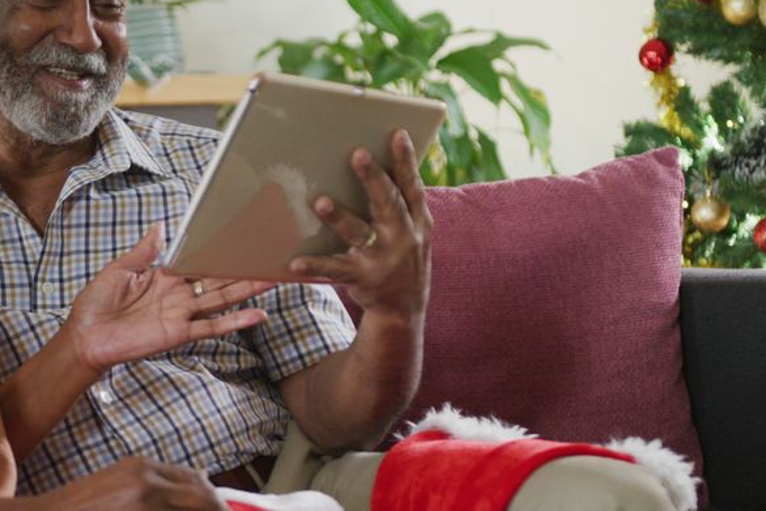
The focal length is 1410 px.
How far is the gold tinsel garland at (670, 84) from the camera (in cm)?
286.9
